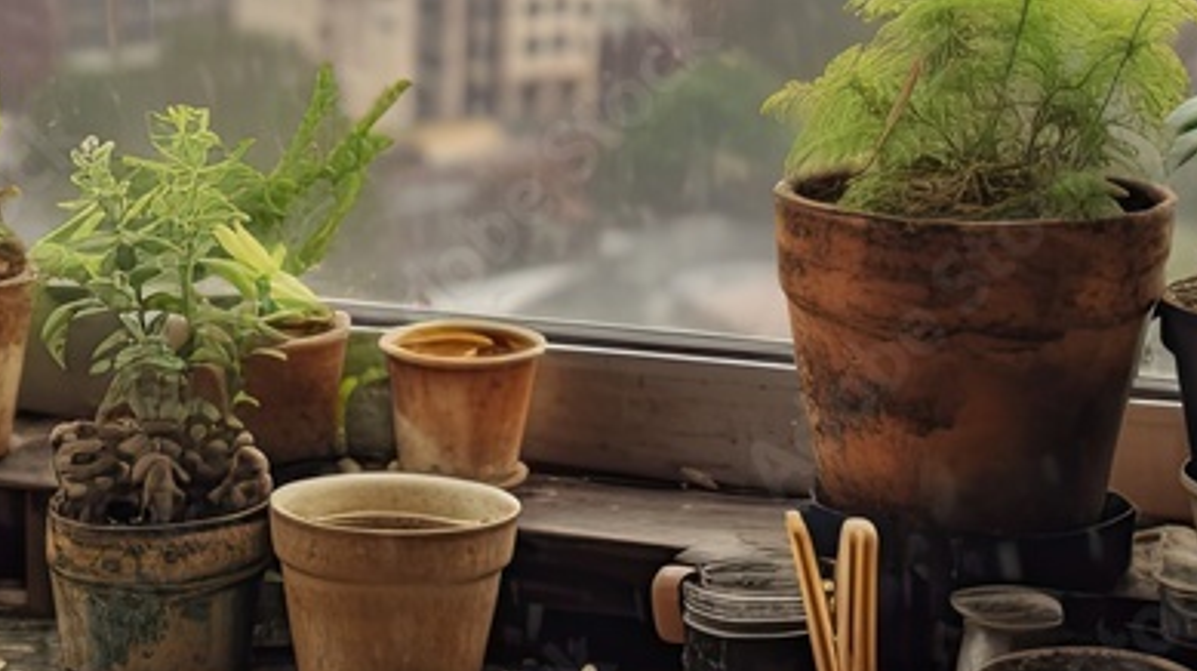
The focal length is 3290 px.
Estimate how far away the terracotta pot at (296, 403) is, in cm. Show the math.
Edge pixels: (298, 323), (289, 474)
Actual size ≈ 13.4 cm
Apparent size = √((298 − 289)² + (474 − 323)²) = 151 px
Depth = focal length × actual size ÷ apparent size = 3290 × 13.4 ÷ 151 = 292.0 cm
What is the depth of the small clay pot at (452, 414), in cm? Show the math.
Edge pixels: (462, 318), (462, 479)
Actual size ≈ 13.8 cm
Apparent size = 479 − 318 = 161 px
Depth = focal length × actual size ÷ apparent size = 3290 × 13.8 ÷ 161 = 282.0 cm
